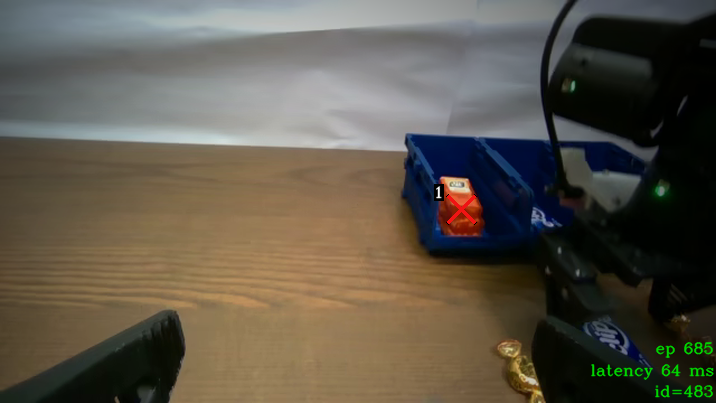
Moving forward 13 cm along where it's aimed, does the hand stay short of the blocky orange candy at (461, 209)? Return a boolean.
true
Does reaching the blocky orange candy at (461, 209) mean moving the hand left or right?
right
